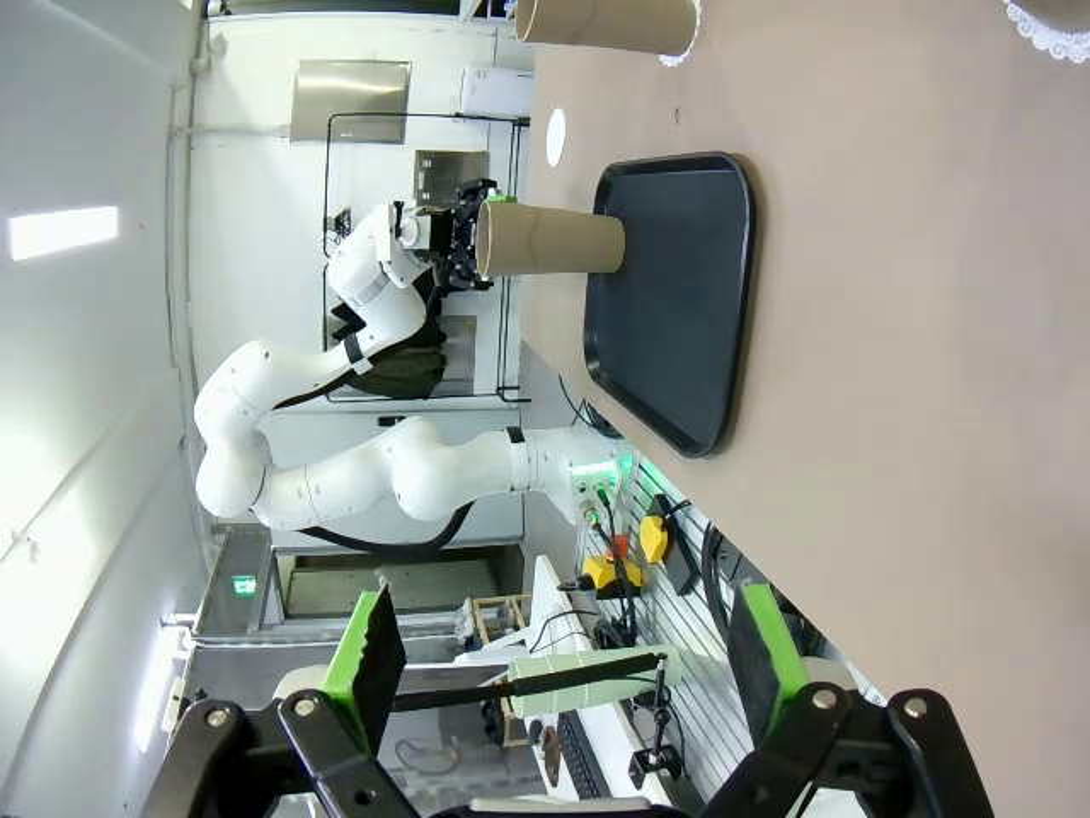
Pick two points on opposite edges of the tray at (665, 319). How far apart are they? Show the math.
Actual size ≈ 26.5 cm
Edge pixels: (654, 430), (680, 157)
Size in the image = sqrt((680 - 654)^2 + (430 - 157)^2) = 274 px
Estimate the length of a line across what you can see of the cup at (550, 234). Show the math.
Actual size ≈ 7.0 cm
Edge pixels: (550, 208), (550, 271)
Size in the image = 271 - 208 = 63 px
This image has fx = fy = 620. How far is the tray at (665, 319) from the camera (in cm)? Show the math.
Depth = focal length * actual size / size in the image = 620 * 26.5 / 274 = 60.0 cm
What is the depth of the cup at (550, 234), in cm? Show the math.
Depth = focal length * actual size / size in the image = 620 * 7.0 / 63 = 68.9 cm
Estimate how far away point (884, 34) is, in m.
0.281
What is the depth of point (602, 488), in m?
1.044
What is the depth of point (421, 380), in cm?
412.7
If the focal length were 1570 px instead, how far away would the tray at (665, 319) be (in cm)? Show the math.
Depth = focal length * actual size / size in the image = 1570 * 26.5 / 274 = 151.8 cm
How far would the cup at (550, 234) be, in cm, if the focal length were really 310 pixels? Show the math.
Depth = focal length * actual size / size in the image = 310 * 7.0 / 63 = 34.4 cm
